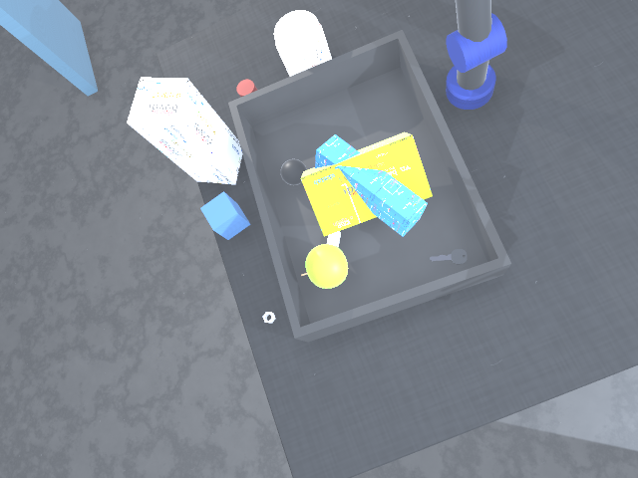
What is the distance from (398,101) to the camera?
77.6 cm

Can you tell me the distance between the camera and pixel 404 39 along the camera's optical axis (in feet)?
2.370

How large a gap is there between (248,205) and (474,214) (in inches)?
14.30

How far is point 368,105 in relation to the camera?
78.7cm

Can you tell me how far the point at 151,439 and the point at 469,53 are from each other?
4.596 feet

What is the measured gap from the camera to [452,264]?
68.3 cm

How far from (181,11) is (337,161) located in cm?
161.6

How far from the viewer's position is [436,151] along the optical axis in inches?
29.00

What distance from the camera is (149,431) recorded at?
1456 mm

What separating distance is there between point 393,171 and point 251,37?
0.438 m

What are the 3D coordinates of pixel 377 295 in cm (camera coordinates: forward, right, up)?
(69.5, 8.7, -8.4)

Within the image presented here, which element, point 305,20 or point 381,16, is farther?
point 381,16

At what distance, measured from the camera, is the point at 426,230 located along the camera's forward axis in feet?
2.314

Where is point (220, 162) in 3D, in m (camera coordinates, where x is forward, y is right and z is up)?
(0.745, -0.157, 0.122)

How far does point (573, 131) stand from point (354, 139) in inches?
13.07

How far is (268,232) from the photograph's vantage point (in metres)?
0.684

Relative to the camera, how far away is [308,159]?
0.783 meters

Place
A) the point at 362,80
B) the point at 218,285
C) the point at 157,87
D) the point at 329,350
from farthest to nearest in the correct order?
the point at 218,285, the point at 362,80, the point at 329,350, the point at 157,87

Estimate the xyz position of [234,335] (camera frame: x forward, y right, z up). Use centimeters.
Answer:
(148.1, -26.8, -30.6)

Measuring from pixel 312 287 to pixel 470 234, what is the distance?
0.249 meters

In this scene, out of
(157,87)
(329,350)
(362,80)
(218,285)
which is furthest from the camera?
(218,285)

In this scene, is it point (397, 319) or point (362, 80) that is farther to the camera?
point (362, 80)

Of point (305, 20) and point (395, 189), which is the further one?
point (305, 20)
